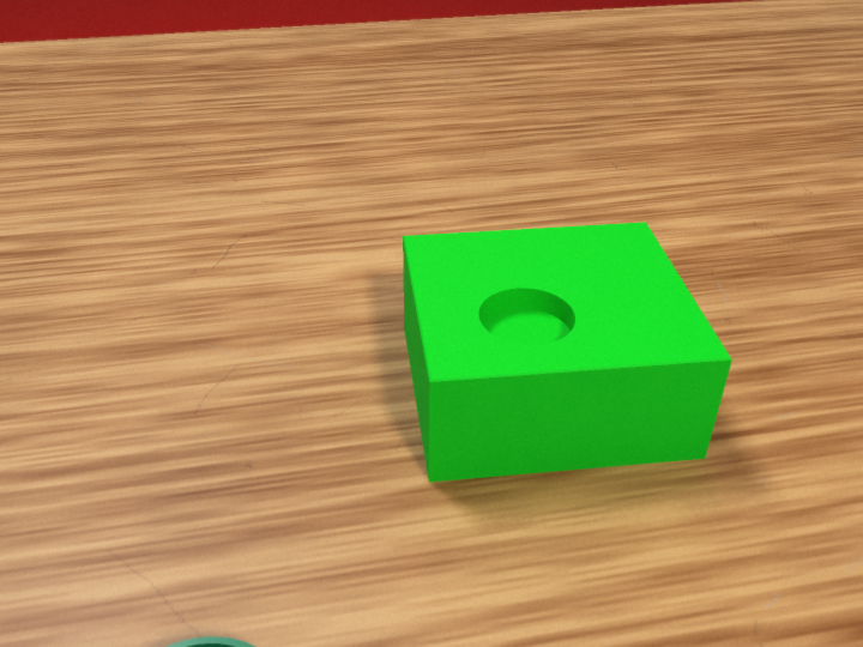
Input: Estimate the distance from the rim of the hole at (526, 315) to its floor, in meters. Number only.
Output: 0.008
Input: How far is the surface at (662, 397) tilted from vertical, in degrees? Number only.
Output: 0
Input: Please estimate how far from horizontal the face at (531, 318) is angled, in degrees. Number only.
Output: 0
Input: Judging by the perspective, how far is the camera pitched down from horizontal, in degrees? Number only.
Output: 37
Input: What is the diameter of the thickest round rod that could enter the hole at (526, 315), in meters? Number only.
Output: 0.028
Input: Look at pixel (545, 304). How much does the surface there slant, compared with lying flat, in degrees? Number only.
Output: 89
